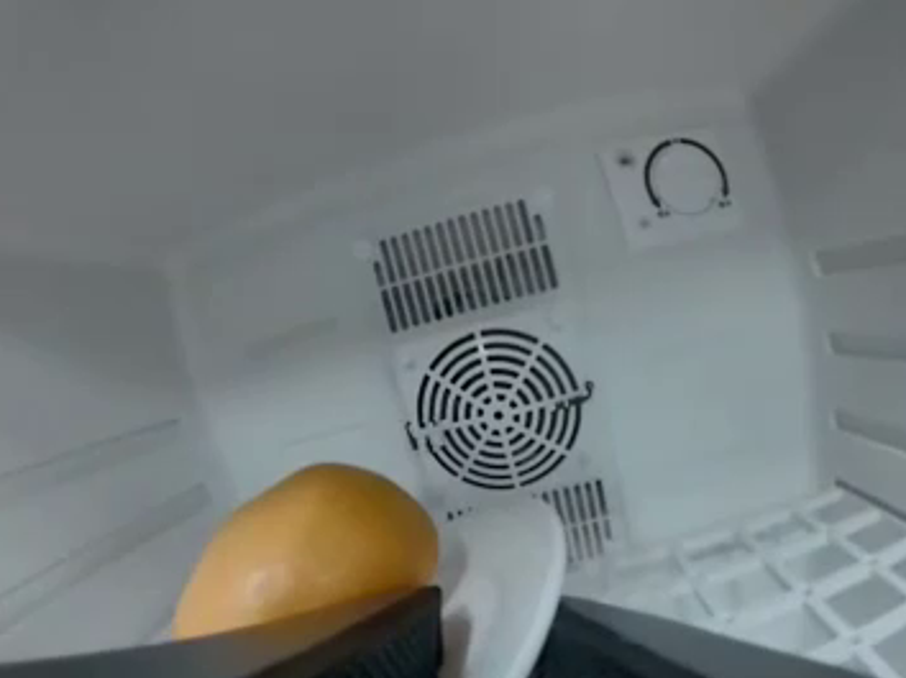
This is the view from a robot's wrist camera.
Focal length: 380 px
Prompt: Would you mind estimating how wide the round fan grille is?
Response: 8.2 cm

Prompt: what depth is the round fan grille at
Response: 18.5 cm

